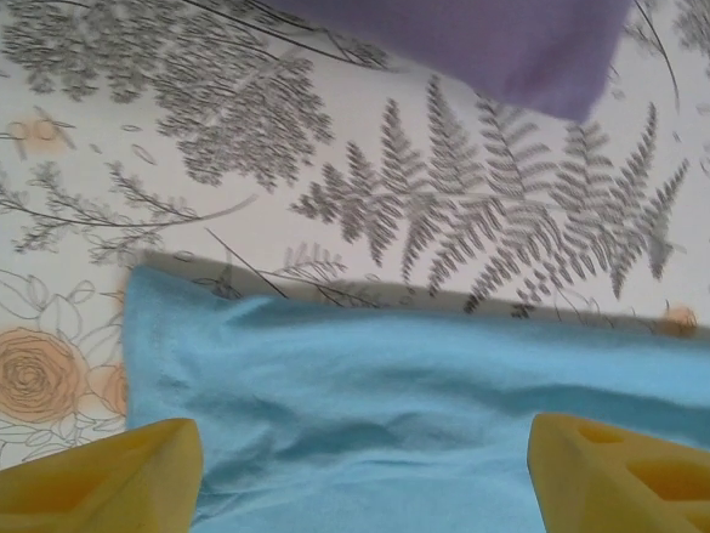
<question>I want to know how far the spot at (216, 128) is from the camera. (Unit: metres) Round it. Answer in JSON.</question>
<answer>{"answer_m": 0.17}</answer>
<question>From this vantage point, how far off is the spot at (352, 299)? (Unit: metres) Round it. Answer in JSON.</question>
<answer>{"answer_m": 0.19}</answer>
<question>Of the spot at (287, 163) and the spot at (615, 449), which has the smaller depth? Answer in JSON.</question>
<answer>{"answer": "spot at (615, 449)"}</answer>
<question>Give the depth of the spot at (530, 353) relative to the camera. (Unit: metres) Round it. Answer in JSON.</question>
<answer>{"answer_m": 0.20}</answer>
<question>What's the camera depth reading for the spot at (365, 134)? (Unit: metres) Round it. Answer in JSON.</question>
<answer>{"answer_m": 0.17}</answer>
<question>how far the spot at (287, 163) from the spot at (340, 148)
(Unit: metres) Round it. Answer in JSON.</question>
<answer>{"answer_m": 0.02}</answer>
